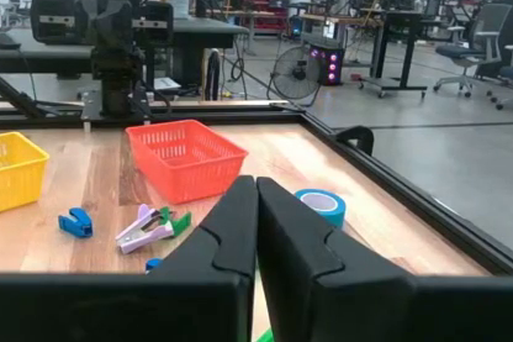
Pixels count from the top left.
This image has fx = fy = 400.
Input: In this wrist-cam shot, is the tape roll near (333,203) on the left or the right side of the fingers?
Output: My answer: right.
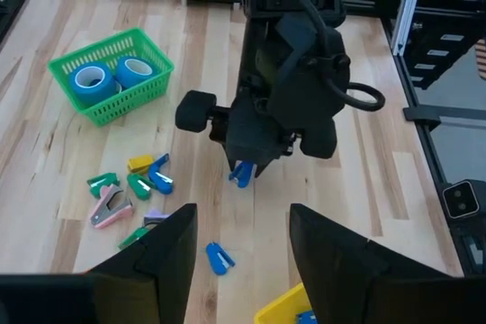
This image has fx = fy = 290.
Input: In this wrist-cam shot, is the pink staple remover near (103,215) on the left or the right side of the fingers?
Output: My answer: left.
